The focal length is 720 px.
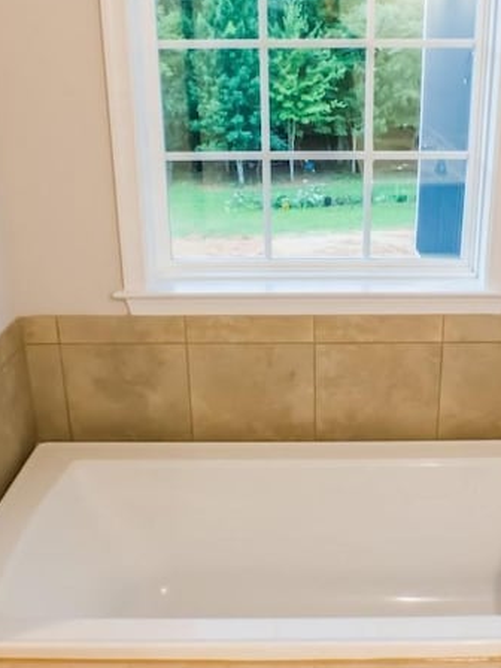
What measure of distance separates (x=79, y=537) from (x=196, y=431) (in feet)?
1.38

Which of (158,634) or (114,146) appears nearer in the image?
(158,634)

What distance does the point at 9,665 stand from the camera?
1454mm

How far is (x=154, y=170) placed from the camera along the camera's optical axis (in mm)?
1975

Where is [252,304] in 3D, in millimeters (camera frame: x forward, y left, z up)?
(1972, -10, 81)

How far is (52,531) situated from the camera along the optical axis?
1889mm

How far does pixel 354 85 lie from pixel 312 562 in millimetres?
1326

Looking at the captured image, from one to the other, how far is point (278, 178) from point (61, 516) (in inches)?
42.3

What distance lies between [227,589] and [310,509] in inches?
12.8

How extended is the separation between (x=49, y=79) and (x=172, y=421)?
3.17ft

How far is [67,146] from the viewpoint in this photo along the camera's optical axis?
1884mm

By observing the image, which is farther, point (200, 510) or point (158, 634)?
point (200, 510)

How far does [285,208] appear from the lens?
202cm

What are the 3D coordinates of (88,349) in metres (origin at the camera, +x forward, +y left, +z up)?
(2.06, 0.45, -0.04)

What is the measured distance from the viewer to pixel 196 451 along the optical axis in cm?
207

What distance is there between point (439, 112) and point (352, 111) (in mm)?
234

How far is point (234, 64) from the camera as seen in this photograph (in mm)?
1900

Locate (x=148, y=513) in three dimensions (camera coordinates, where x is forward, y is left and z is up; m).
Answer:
(2.03, 0.28, -0.50)

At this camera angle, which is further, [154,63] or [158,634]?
[154,63]

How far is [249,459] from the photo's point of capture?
2.02 m

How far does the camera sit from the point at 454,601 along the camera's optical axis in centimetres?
195
